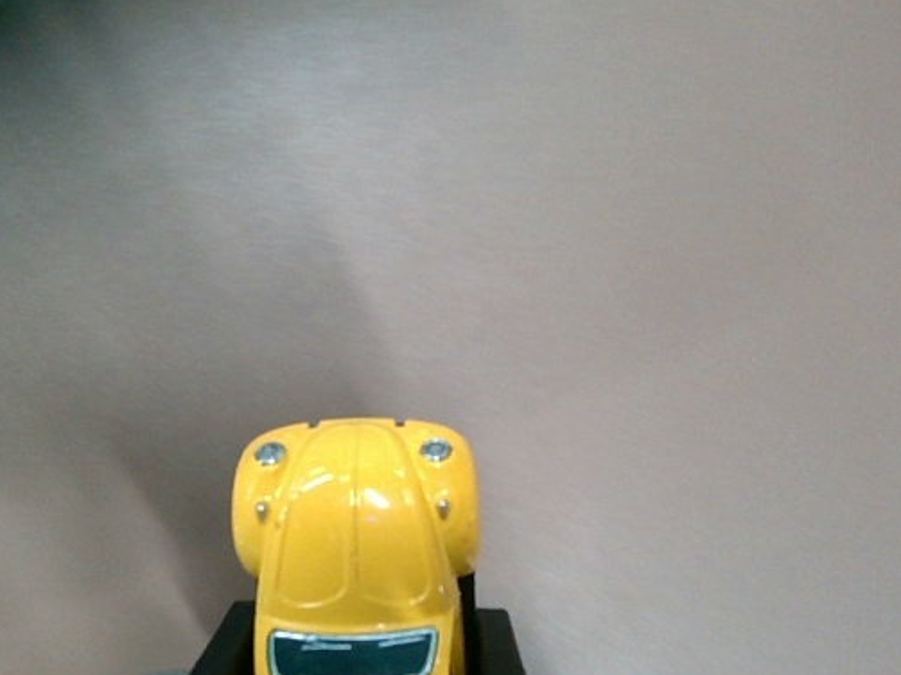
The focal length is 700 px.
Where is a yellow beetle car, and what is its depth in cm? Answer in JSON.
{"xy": [354, 510], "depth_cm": 12.6}
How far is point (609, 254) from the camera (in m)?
0.197
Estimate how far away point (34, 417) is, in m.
0.184
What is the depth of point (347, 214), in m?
0.187
